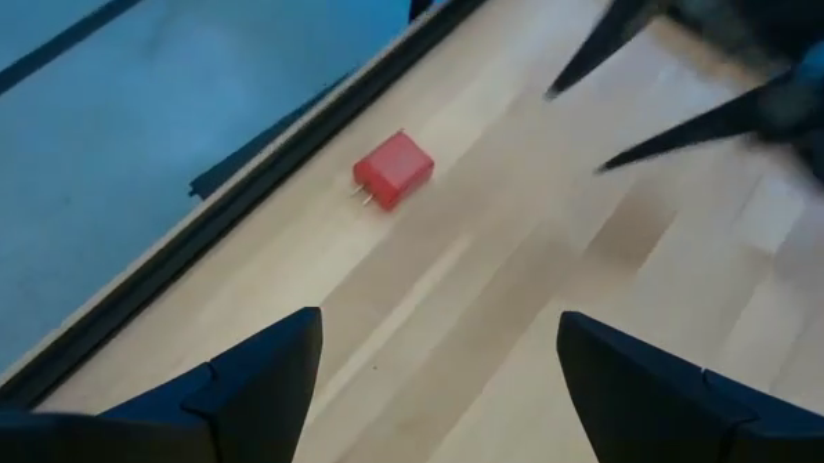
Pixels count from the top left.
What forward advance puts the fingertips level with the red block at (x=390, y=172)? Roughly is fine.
~28 centimetres
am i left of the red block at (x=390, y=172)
no
